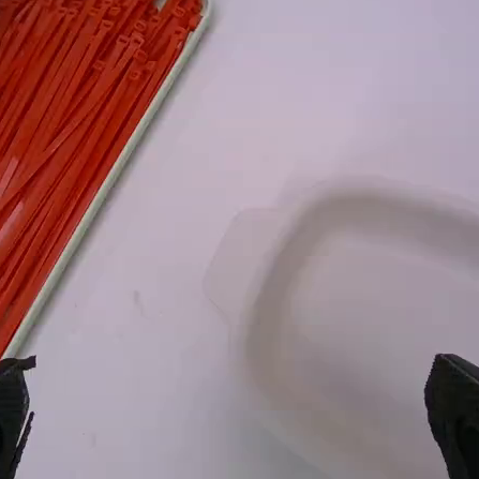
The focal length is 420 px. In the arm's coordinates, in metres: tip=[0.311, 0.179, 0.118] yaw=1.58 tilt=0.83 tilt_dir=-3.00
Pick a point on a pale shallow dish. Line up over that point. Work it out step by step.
Pale shallow dish: at (344, 286)
Where the gripper would land: (268, 385)
Gap right in the picture ≈ 0.045 m
Gap up in the picture ≈ 0.056 m
Picture right, in the arm's axes = (cos(yaw), sin(yaw)) = (cos(1.58), sin(1.58)) = (-0.009, 1.000)
Picture up, in the arm's axes = (-sin(yaw), cos(yaw)) = (-1.000, -0.009)
Move = gap right × picture right + gap up × picture up = 0.045 × (-0.009, 1.000) + 0.056 × (-1.000, -0.009) = (-0.056, 0.044) m
Target = tip + move = (0.311, 0.179) + (-0.056, 0.044) = (0.255, 0.223) m
Distance to move = √((-0.056)² + 0.044²) = 0.071 m
Lined up already (within 0.02 m)? 0.071 ≥ 0.02, so no
